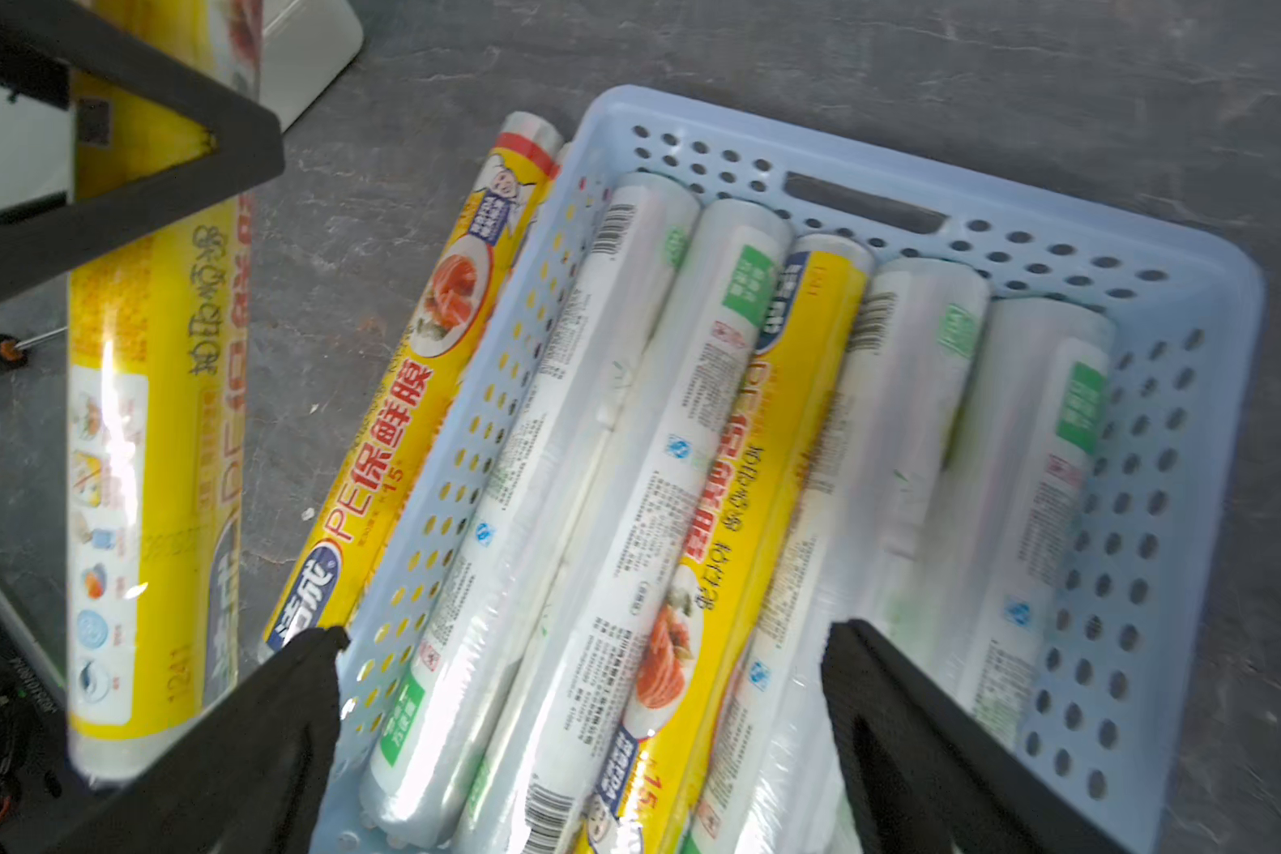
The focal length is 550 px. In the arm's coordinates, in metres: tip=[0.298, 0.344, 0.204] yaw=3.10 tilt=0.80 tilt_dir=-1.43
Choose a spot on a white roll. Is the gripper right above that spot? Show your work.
White roll: pixel (597, 622)
Going straight down, the gripper lands at: (643, 603)
Gap right in the picture ≈ -0.019 m
Gap up in the picture ≈ -0.007 m
Picture right, in the arm's axes = (cos(yaw), sin(yaw)) = (cos(3.10), sin(3.10)) = (-0.999, 0.042)
Picture up, in the arm's axes = (-sin(yaw), cos(yaw)) = (-0.042, -0.999)
Move = gap right * picture right + gap up * picture up = -0.019 * (-0.999, 0.042) + (-0.007) * (-0.042, -0.999) = (0.019, 0.006) m
Target = tip + move = (0.298, 0.344) + (0.019, 0.006) = (0.317, 0.350) m
Length of the move = sqrt(0.019^2 + 0.006^2) = 0.01992 m
Lined up (within 0.02 m)? 0.01992 < 0.02, so yes
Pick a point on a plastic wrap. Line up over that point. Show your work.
Plastic wrap: pixel (851, 548)
Going straight down, the gripper lands at: (643, 603)
Gap right in the picture ≈ 0.085 m
Gap up in the picture ≈ 0.023 m
Picture right, in the arm's axes = (cos(yaw), sin(yaw)) = (cos(3.10), sin(3.10)) = (-0.999, 0.042)
Picture up, in the arm's axes = (-sin(yaw), cos(yaw)) = (-0.042, -0.999)
Move = gap right * picture right + gap up * picture up = 0.085 * (-0.999, 0.042) + 0.023 * (-0.042, -0.999) = (-0.086, -0.019) m
Target = tip + move = (0.298, 0.344) + (-0.086, -0.019) = (0.212, 0.325) m
Length of the move = sqrt((-0.086)^2 + (-0.019)^2) = 0.088 m
Lined up already (within 0.02 m)? 0.088 >= 0.02, so no
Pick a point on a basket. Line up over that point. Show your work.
Basket: pixel (1180, 291)
Going straight down, the gripper lands at: (643, 603)
Gap right in the picture ≈ 0.204 m
Gap up in the picture ≈ 0.108 m
Picture right, in the arm's axes = (cos(yaw), sin(yaw)) = (cos(3.10), sin(3.10)) = (-0.999, 0.042)
Picture up, in the arm's axes = (-sin(yaw), cos(yaw)) = (-0.042, -0.999)
Move = gap right * picture right + gap up * picture up = 0.204 * (-0.999, 0.042) + 0.108 * (-0.042, -0.999) = (-0.208, -0.099) m
Target = tip + move = (0.298, 0.344) + (-0.208, -0.099) = (0.090, 0.245) m
Length of the move = sqrt((-0.208)^2 + (-0.099)^2) = 0.230 m
Lined up already (within 0.02 m)? 0.230 >= 0.02, so no
